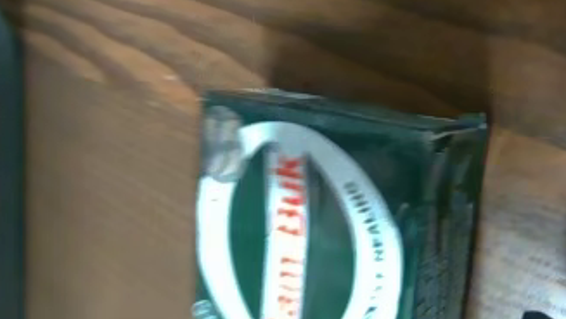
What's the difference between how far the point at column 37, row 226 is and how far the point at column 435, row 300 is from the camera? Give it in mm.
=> The point at column 37, row 226 sits 153 millimetres further back.
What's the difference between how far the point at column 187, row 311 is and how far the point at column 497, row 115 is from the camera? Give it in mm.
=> The point at column 187, row 311 sits 80 millimetres further back.
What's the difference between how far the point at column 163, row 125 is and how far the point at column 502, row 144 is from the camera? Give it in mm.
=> The point at column 163, row 125 sits 75 millimetres further back.
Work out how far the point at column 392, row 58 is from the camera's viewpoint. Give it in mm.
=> Roughly 125 millimetres.
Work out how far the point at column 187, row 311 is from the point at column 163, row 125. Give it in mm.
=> Best guess: 63 millimetres.
